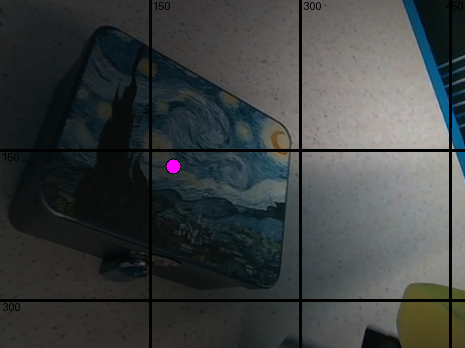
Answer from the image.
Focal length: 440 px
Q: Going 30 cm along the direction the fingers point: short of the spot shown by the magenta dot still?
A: No
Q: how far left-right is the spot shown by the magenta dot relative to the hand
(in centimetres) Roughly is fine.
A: Left 1 cm
